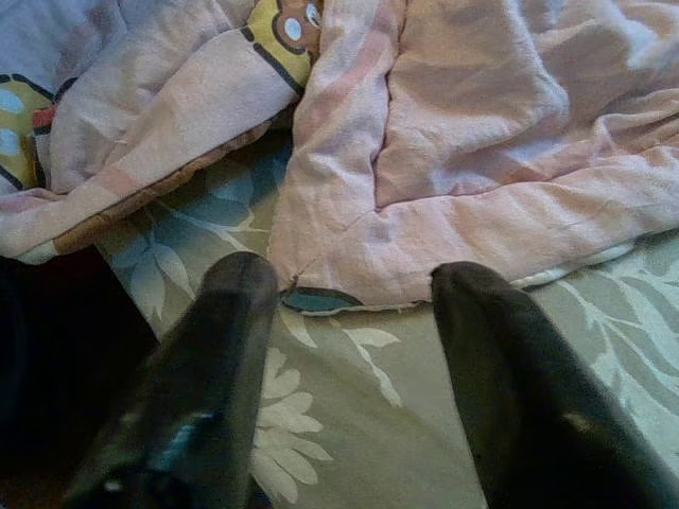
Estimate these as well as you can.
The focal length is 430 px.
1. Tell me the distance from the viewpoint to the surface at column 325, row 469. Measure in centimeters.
The depth is 18.7 centimeters.
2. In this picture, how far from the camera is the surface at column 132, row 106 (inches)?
Approximately 7.8 inches.
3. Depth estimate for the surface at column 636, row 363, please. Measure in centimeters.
Somewhere near 18.3 centimeters.
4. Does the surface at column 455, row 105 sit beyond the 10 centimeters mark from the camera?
Yes.
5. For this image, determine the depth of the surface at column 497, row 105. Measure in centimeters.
Around 19.2 centimeters.
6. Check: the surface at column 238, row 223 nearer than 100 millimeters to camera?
No.
